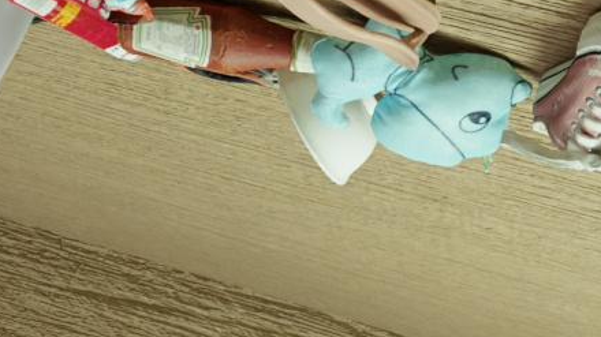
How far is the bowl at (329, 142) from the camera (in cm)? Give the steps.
Endpoints: (286, 71), (343, 185)
True size ≈ 10.9 cm
Size in the image = √((343 − 286)² + (185 − 71)²) = 127 px
Focal length ≈ 1250 px
Depth = focal length × true size / size in the image = 1250 × 10.9 / 127 = 107.3 cm
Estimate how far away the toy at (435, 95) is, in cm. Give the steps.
Endpoints: (312, 68), (532, 92)
True size ≈ 17.1 cm
Size in the image = √((532 − 312)² + (92 − 68)²) = 221 px
Depth = focal length × true size / size in the image = 1250 × 17.1 / 221 = 96.7 cm
